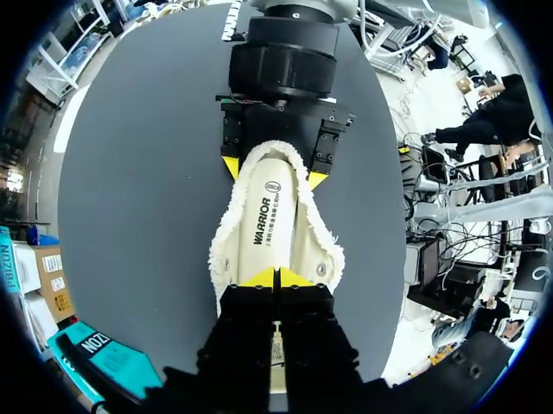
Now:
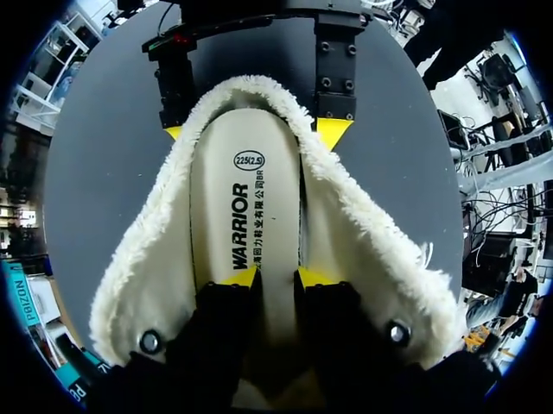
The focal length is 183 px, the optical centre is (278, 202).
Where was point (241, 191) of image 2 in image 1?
[266, 202]
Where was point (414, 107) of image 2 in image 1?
[378, 158]
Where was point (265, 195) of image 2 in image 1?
[278, 206]
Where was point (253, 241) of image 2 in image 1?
[268, 229]
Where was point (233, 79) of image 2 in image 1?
[272, 142]
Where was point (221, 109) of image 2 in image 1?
[263, 156]
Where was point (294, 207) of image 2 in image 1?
[291, 215]
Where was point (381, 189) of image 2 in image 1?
[340, 210]
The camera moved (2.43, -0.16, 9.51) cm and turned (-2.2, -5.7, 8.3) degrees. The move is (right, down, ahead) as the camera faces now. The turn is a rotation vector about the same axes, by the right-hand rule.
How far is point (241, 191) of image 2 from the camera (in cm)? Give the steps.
Same point in image 1: (266, 202)
Lens distortion: small
With the camera's turn undone = (266, 202) rotated by (2.2, 5.7, -8.3) degrees = (284, 195)
Shift in x = 284 − 241 = 43 px
Pixels from centre = 284 − 278 = 6 px
Depth = (focal length × move right − pixels from centre × move ahead) ÷ shift = (183 × 2.43 − 6 × 9.51) ÷ 43 = (444.69 − 57.06) ÷ 43 = 387.63 ÷ 43 = 9.0 cm
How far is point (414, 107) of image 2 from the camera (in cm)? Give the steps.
Same point in image 1: (378, 158)
Lens distortion: too large to triangulate
Depth by eye ≈ 12.9 cm
